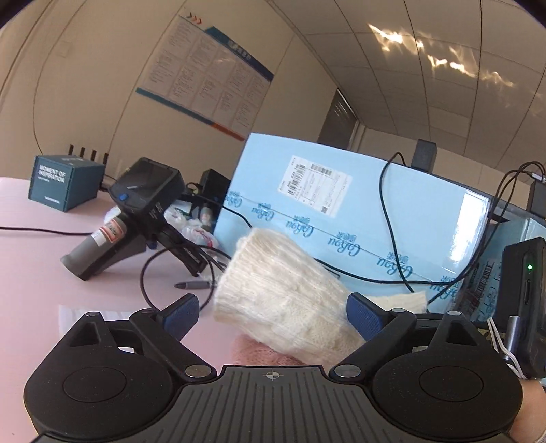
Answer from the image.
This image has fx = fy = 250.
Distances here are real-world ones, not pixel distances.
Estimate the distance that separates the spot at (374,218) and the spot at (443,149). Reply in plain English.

161.9 inches or so.

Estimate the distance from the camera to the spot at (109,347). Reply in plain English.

Close to 2.4 inches.

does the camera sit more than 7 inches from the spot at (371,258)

yes

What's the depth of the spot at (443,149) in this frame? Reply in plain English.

That's 129.2 inches.

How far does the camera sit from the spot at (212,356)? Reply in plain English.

Its depth is about 9.0 inches.

